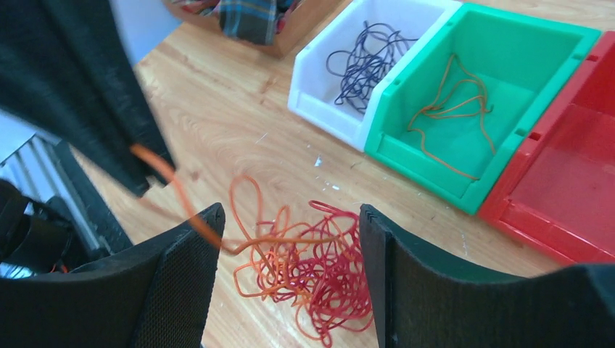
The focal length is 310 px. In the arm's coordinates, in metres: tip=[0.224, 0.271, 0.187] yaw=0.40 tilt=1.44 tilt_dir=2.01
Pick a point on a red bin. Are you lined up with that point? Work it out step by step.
Red bin: at (573, 196)
Where the gripper would land if it went straight down: (351, 289)
Offset right in the picture ≈ 0.202 m
Offset up in the picture ≈ 0.065 m
Picture right, in the arm's axes = (cos(yaw), sin(yaw)) = (cos(0.40), sin(0.40)) = (0.921, 0.389)
Picture up, in the arm's axes = (-sin(yaw), cos(yaw)) = (-0.389, 0.921)
Move = offset right × picture right + offset up × picture up = 0.202 × (0.921, 0.389) + 0.065 × (-0.389, 0.921) = (0.161, 0.138) m
Target = tip + move = (0.224, 0.271) + (0.161, 0.138) = (0.385, 0.409) m
Distance to move = √(0.161² + 0.138²) = 0.212 m
Lined up (within 0.02 m)? 0.212 ≥ 0.02, so no
